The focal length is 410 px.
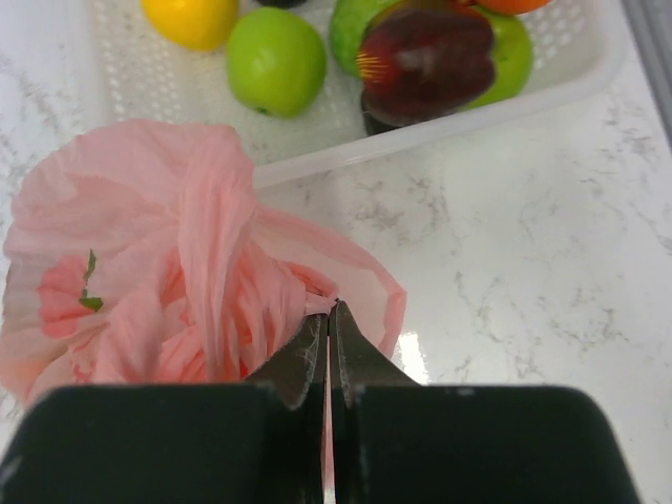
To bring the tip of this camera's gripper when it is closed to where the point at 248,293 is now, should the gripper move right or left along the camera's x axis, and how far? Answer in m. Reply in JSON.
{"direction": "left", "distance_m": 0.024}

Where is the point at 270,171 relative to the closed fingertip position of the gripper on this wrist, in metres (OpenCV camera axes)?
(-0.038, -0.072, 0.112)

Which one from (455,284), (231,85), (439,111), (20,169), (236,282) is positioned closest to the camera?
(236,282)

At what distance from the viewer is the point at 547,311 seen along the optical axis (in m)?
0.338

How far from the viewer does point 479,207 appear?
0.352m

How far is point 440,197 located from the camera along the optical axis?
355mm

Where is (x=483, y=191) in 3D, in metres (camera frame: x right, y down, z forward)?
(0.129, -0.053, 0.353)

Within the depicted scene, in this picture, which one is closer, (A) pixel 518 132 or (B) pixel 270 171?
(B) pixel 270 171

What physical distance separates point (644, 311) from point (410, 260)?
0.195 m

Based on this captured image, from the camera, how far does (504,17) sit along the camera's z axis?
287 millimetres

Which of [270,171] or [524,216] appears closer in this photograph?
[270,171]

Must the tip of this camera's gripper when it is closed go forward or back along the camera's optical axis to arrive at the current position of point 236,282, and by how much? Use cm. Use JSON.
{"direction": "back", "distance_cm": 2.5}

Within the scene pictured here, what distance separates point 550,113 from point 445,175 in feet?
0.354

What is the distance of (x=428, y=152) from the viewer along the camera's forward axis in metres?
0.360

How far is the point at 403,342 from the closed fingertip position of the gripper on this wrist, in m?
0.211

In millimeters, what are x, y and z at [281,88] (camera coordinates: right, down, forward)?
(-39, -122, 304)

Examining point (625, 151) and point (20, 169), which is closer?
point (625, 151)

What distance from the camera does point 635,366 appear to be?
0.329 meters

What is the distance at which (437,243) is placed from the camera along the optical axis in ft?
1.150

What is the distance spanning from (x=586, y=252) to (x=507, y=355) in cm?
10.9

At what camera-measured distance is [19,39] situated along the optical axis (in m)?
0.403

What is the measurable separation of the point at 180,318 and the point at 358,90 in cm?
30.0

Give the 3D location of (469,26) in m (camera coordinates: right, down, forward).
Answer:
(0.077, -0.128, 0.230)

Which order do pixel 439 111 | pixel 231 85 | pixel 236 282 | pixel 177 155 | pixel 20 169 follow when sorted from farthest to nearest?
pixel 20 169
pixel 231 85
pixel 439 111
pixel 177 155
pixel 236 282

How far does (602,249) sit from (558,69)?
155mm

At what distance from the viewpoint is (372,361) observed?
0.090m

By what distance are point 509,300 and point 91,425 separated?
352mm
